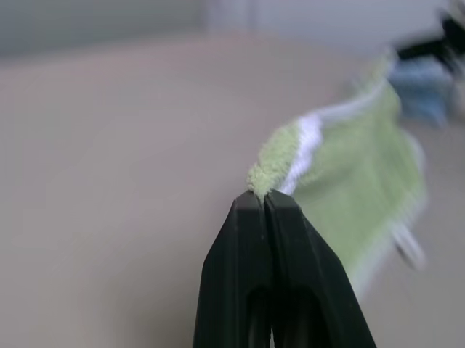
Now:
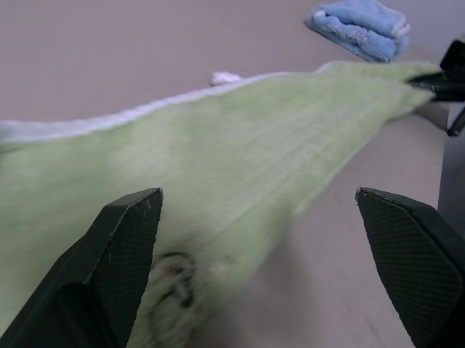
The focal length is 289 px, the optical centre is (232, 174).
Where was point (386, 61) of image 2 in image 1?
[445, 121]
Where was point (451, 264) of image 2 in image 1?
on the gripper
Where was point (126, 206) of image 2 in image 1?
on the gripper
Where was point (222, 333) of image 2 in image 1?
out of view
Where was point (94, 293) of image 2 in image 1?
on the gripper
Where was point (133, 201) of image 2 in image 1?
on the gripper
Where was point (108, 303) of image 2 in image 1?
on the gripper
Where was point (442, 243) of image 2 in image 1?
on the gripper
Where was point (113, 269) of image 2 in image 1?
on the gripper
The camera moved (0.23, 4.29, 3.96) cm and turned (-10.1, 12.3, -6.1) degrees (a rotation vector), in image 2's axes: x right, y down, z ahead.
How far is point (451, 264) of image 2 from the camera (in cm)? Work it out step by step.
In image 1: it moves with the camera, so can't triangulate
Depth by eye: about 5.9 cm
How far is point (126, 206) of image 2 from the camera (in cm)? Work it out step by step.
In image 1: it moves with the camera, so can't triangulate
Depth by eye: about 7.6 cm
